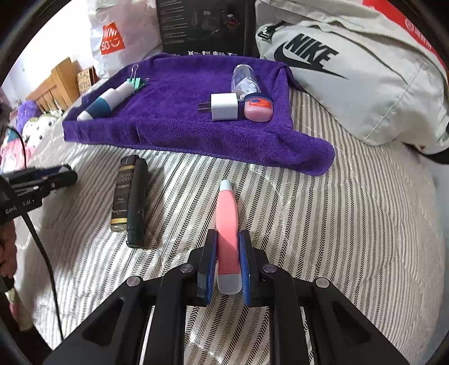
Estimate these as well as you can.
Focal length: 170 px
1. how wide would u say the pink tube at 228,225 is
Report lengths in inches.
The physical width of the pink tube at 228,225 comes out to 0.6 in.
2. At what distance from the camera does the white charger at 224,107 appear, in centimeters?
In camera coordinates, the white charger at 224,107 has a depth of 16.6 cm.
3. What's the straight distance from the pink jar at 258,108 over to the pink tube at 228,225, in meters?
In the real scene, the pink jar at 258,108 and the pink tube at 228,225 are separated by 0.128 m, point to point.
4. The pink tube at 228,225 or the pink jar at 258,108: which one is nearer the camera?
In the comparison between the pink tube at 228,225 and the pink jar at 258,108, the closer to the camera is the pink tube.
